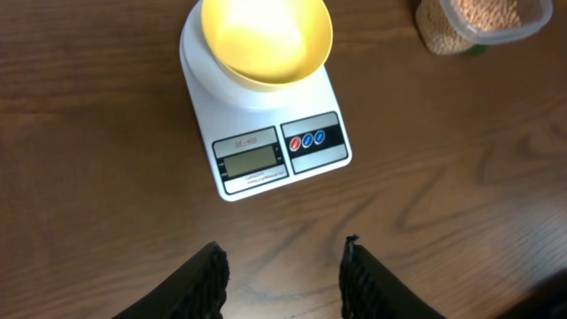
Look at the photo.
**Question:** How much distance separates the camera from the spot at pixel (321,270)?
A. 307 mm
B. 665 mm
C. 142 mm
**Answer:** A

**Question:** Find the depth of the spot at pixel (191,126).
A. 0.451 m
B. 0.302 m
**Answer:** B

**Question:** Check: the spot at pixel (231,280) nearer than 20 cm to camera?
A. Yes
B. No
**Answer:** B

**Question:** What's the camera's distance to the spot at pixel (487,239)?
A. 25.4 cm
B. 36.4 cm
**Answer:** B

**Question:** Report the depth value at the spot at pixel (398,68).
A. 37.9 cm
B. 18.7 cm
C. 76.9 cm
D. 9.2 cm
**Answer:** A

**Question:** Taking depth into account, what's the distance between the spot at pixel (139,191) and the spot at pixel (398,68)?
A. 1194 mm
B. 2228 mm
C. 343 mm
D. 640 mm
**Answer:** C

